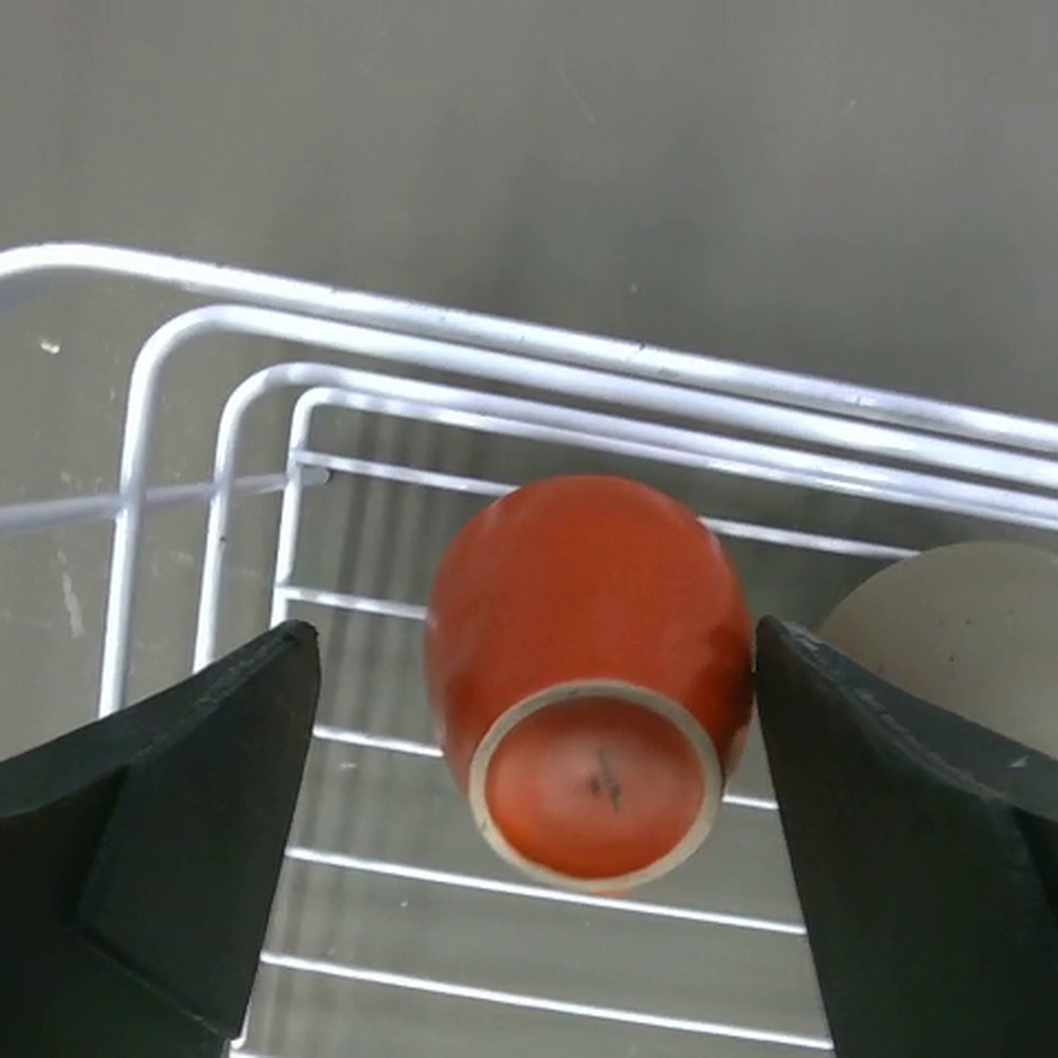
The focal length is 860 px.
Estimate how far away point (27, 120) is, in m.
0.184
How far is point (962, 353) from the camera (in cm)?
19.7
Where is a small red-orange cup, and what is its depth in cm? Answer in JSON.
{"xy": [594, 662], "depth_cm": 12.6}
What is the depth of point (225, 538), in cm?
19.9
